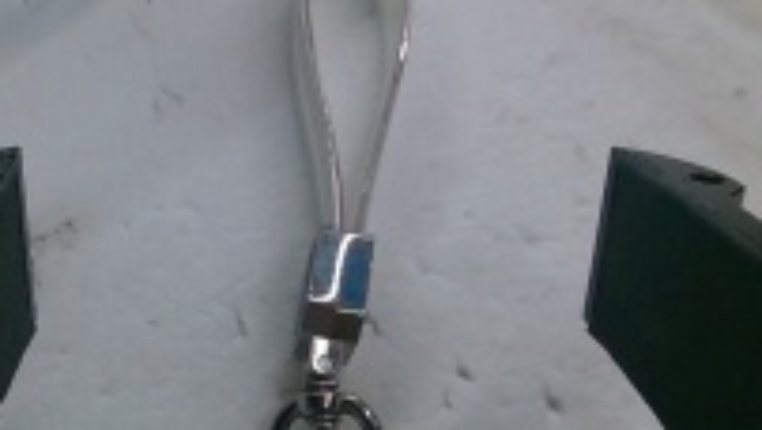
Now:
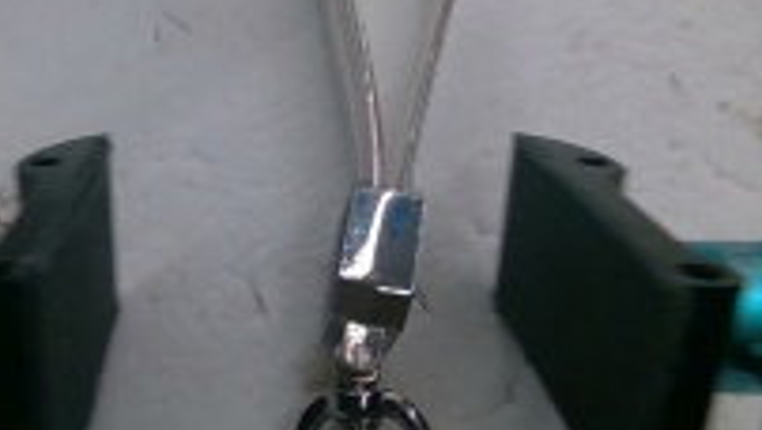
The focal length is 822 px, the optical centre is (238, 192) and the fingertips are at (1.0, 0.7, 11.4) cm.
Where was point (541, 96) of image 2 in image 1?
[472, 161]
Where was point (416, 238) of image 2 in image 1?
[368, 270]
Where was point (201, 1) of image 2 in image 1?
[193, 78]
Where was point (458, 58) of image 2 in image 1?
[405, 128]
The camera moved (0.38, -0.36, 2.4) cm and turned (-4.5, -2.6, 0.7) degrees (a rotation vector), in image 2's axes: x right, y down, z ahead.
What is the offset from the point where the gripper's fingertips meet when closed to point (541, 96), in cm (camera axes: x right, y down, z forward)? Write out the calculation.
Same point in image 1: (472, 161)
Lens distortion: small
Without the rotation = (472, 161) rotated by (4.5, 2.6, -0.7) degrees = (514, 92)
Parallax in x = 514 − 541 = -27 px
Pixels from centre = 514 − 238 = 276 px
Depth = (focal length × move right − pixels from centre × move ahead) / parallax = (822 × 0.38 − 276 × 2.4) / (-27) = (312.36 − 662.4) / (-27) = -350.04 / (-27) = 13.0 cm
Right of the camera = (x − centre x) × depth / focal length = (541 − 238) × 13.0 / 822 = 4.8 cm
Down from the camera = (y − centre y) × depth / focal length = (96 − 192) × 13.0 / 822 = -1.5 cm
Offset = (right, down, depth) − fingertips = (4.8, -1.5, 13.0) − (1.0, 0.7, 11.4) = (3.8, -2.2, 1.6) cm
Is that point where the fingertips would close? no
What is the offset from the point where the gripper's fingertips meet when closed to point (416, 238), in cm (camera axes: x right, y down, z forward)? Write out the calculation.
Same point in image 1: (368, 270)
Lens distortion: small
Without the rotation = (368, 270) rotated by (4.5, 2.6, -0.7) degrees = (406, 204)
Parallax in y = 204 − 238 = -34 px
Pixels from centre = 204 − 192 = 12 px
Depth = (focal length × move down − pixels from centre × move ahead) / parallax = (822 × (-0.36) − 12 × 2.4) / (-34) = (-295.92 − 28.8) / (-34) = -324.72 / (-34) = 9.6 cm
Right of the camera = (x − centre x) × depth / focal length = (416 − 238) × 9.6 / 822 = 2.1 cm
Down from the camera = (y − centre y) × depth / focal length = (238 − 192) × 9.6 / 822 = 0.5 cm
Offset = (right, down, depth) − fingertips = (2.1, 0.5, 9.6) − (1.0, 0.7, 11.4) = (1.1, -0.2, -1.8) cm
Is that point where the fingertips would close? yes
